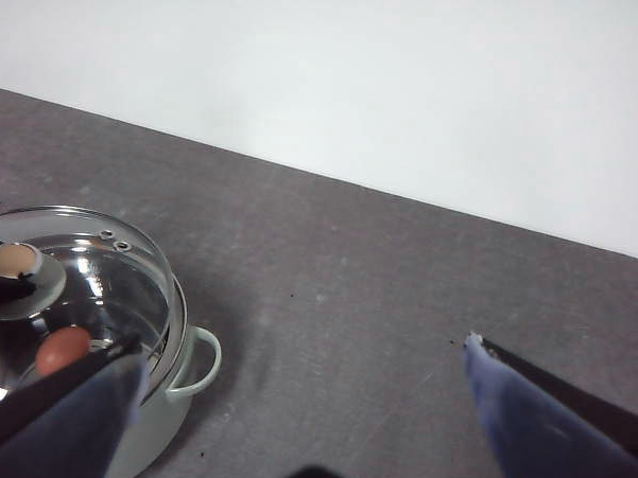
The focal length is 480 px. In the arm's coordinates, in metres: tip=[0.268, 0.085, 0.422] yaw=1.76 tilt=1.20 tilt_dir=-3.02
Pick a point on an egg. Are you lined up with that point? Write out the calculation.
Egg: at (61, 351)
Spot straight below the gripper: below the picture
Error right in the picture ≈ -0.169 m
Error up in the picture ≈ 0.169 m
Picture right, in the arm's axes = (cos(yaw), sin(yaw)) = (cos(1.76), sin(1.76)) = (-0.188, 0.982)
Picture up, in the arm's axes = (-sin(yaw), cos(yaw)) = (-0.982, -0.188)
Move = error right · picture right + error up · picture up = -0.169 · (-0.188, 0.982) + 0.169 · (-0.982, -0.188) = (-0.134, -0.198) m
New position = tip + move = (0.268, 0.085) + (-0.134, -0.198) = (0.134, -0.113) m
Length of the move = √((-0.134)² + (-0.198)²) = 0.239 m
Lined up (within 0.02 m)? 0.239 ≥ 0.02, so no
